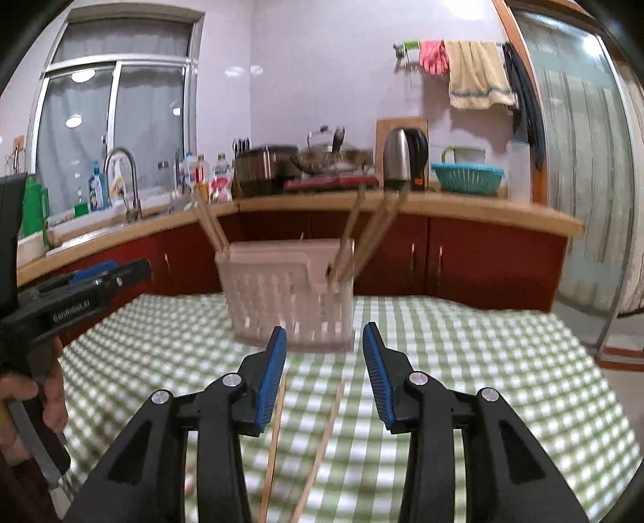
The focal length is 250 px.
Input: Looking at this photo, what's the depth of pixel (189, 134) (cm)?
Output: Approximately 125.7 cm.
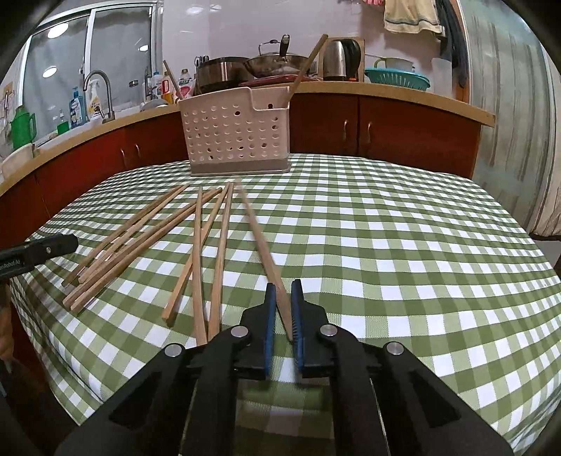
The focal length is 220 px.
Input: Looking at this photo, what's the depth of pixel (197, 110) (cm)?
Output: Approximately 29.3 cm.
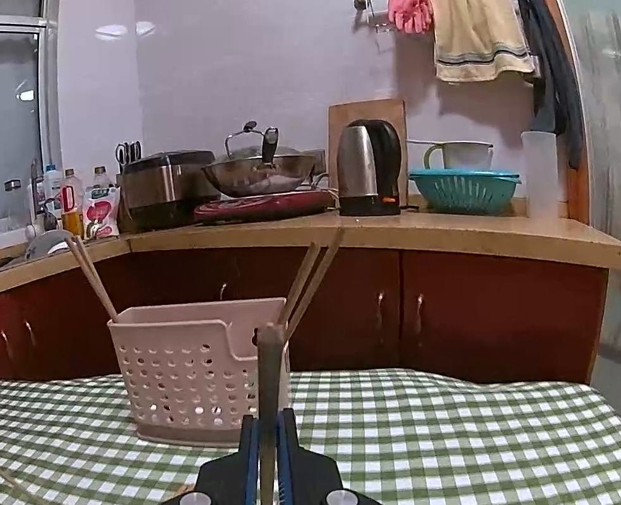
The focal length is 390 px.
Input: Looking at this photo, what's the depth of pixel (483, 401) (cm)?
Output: Approximately 42.8 cm.
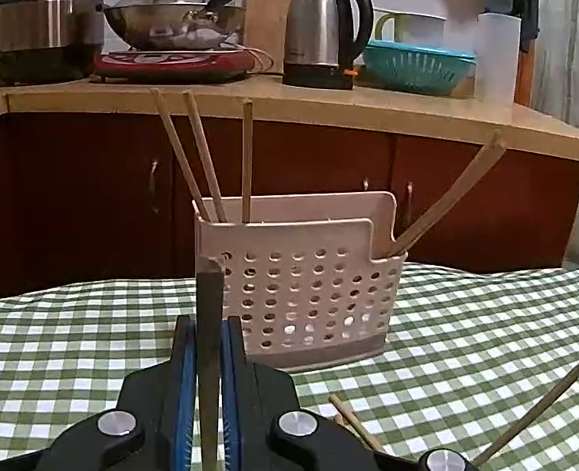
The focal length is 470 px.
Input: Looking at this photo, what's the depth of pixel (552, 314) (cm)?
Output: Approximately 54.6 cm.
